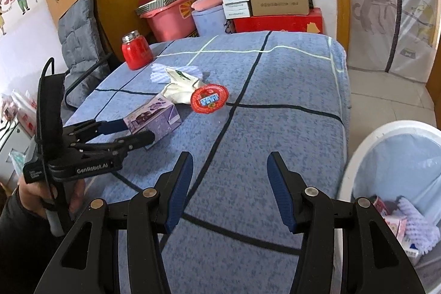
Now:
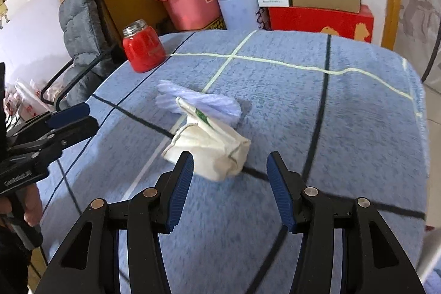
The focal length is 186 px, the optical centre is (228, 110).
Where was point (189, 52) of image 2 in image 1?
[170, 53]
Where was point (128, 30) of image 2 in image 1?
[126, 38]
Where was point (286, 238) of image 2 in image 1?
[227, 127]
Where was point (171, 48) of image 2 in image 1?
[157, 52]
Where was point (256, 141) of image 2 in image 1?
hidden
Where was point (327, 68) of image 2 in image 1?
[262, 49]
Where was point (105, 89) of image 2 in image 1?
[106, 84]
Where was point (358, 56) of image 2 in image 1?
[286, 39]
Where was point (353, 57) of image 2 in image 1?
[282, 39]
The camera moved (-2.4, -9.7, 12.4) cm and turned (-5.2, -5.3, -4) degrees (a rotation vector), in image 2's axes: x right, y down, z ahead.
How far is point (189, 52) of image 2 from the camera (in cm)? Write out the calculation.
Match in image 1: (170, 53)
Lens distortion: too large to triangulate
Estimated depth ≈ 36.1 cm
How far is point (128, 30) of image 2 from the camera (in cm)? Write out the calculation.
Match in image 1: (126, 38)
Lens distortion: too large to triangulate
Estimated depth ≈ 31.6 cm
